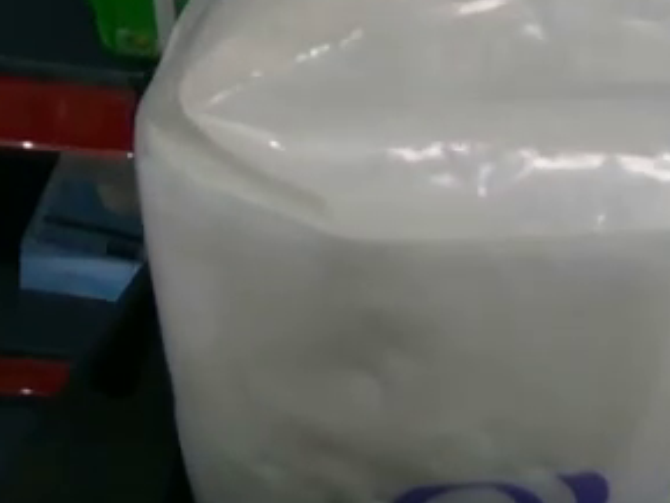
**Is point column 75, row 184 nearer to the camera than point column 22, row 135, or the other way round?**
point column 22, row 135

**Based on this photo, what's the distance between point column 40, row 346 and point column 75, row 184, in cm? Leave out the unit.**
16.4

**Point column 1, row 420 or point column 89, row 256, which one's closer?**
point column 89, row 256

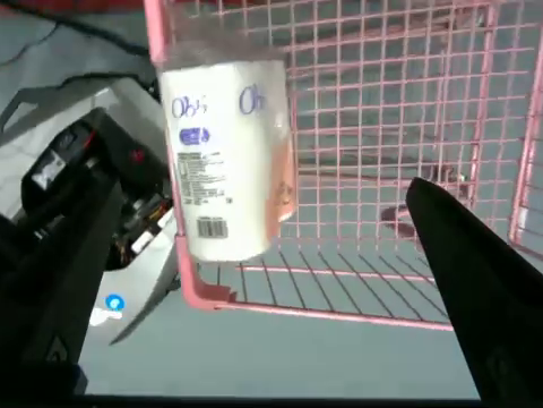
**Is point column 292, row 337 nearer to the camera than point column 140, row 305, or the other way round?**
point column 140, row 305

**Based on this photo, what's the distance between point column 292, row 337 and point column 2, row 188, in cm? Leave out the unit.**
86.9

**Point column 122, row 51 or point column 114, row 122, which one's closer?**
point column 114, row 122

